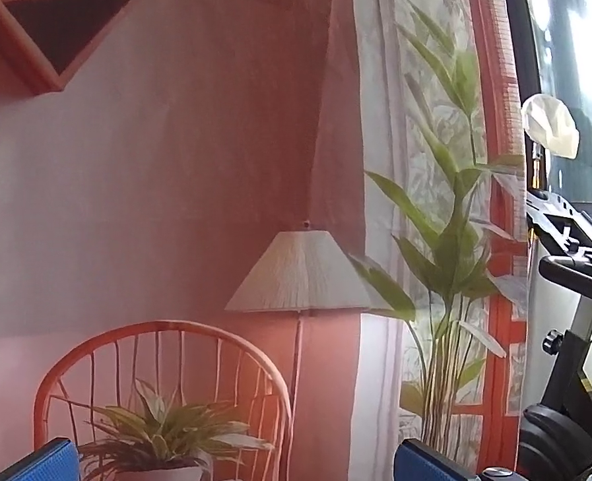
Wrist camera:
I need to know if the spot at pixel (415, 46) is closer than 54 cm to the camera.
No.
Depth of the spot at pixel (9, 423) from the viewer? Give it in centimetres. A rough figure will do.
61 cm.
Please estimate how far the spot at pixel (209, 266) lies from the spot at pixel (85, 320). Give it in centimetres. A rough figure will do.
20 cm.
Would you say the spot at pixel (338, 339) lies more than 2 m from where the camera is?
No.
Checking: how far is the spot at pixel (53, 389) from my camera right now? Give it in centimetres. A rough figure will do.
64 cm.
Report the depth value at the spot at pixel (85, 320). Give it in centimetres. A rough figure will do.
65 cm.
